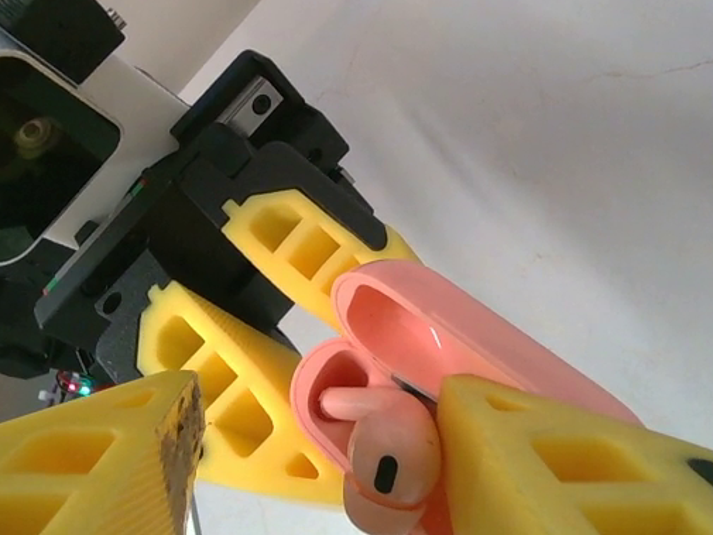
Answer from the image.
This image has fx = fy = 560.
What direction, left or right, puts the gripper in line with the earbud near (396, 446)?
Right, judging by the image.
